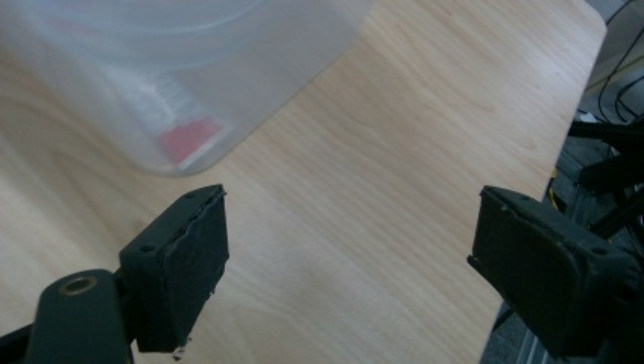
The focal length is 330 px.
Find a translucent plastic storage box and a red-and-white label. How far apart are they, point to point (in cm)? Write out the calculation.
Translucent plastic storage box: at (228, 61), depth ≈ 19.5 cm
Red-and-white label: at (183, 129), depth ≈ 16.1 cm
Difference in the image plane ≈ 4.7 cm
Depth difference = 19.5 − 16.1 = 3.4 cm
Total distance = √(difference in the image plane² + depth difference²) = √(4.7² + 3.4²) = 5.8 cm
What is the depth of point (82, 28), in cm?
16.3
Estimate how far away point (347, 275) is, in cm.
17.0
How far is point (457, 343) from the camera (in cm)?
17.5
